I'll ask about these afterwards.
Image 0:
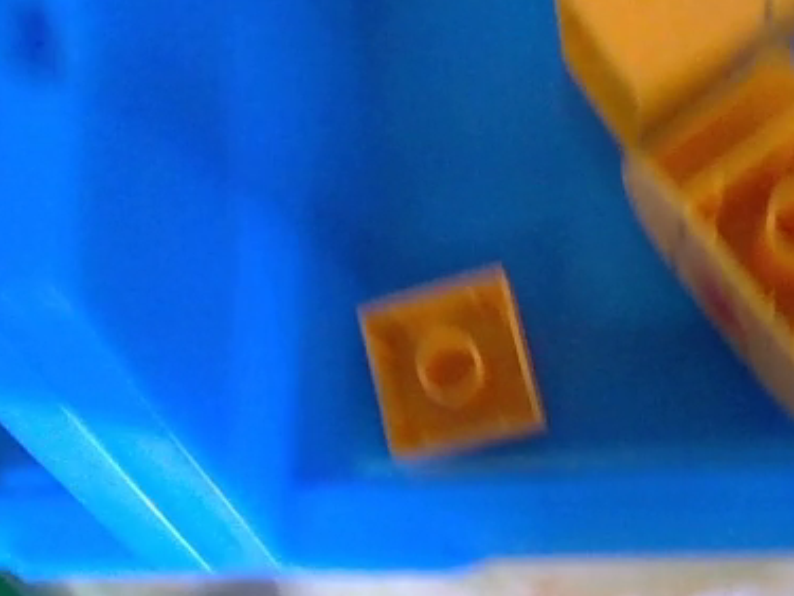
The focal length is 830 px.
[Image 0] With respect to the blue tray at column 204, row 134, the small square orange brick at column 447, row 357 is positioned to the right in the frame.
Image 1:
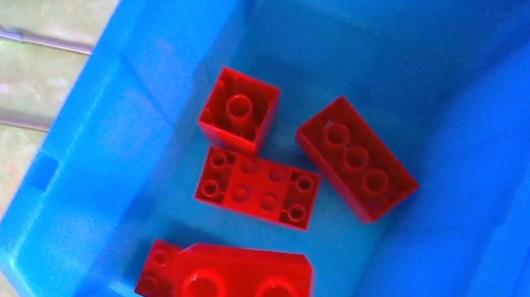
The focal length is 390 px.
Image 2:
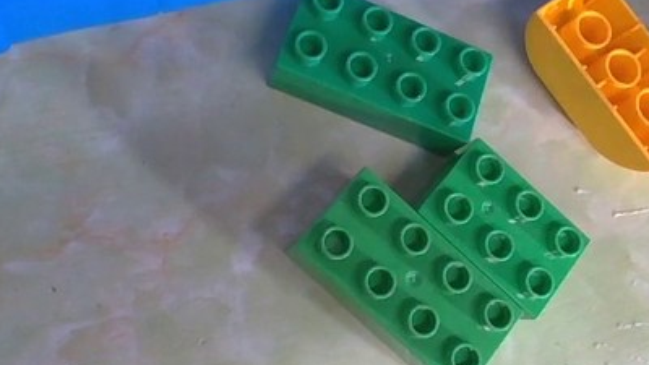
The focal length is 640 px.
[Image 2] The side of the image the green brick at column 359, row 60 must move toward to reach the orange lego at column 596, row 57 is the right.
